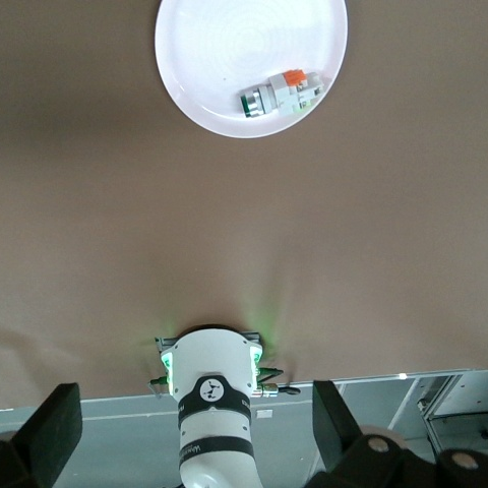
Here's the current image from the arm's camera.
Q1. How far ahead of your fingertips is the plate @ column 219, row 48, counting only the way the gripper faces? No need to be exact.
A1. 0.25 m

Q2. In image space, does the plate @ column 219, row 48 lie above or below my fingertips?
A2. above

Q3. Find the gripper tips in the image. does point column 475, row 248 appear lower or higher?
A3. higher

